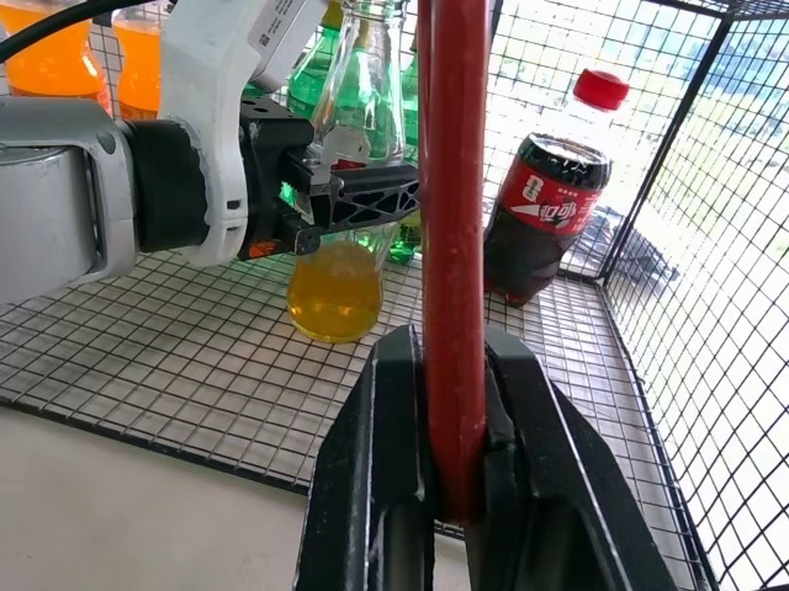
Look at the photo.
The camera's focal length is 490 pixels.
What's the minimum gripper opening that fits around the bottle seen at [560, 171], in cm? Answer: 5.6
